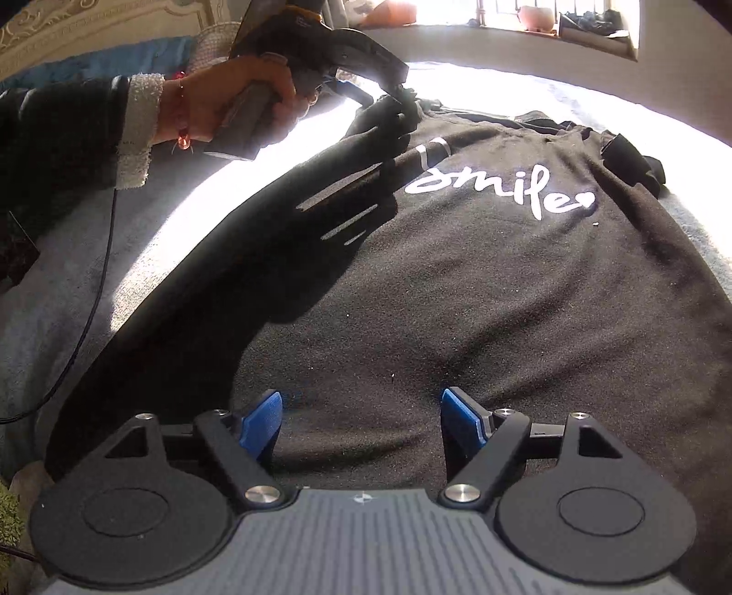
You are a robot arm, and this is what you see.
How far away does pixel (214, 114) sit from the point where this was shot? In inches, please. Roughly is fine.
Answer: ~8 inches.
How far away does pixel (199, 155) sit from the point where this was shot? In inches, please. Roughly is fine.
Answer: ~18 inches.
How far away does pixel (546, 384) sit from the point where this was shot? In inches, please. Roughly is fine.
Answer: ~6 inches.
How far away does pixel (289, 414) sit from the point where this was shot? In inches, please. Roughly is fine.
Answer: ~6 inches.
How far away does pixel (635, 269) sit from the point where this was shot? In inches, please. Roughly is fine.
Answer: ~7 inches.
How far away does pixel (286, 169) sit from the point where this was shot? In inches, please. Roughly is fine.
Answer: ~13 inches.
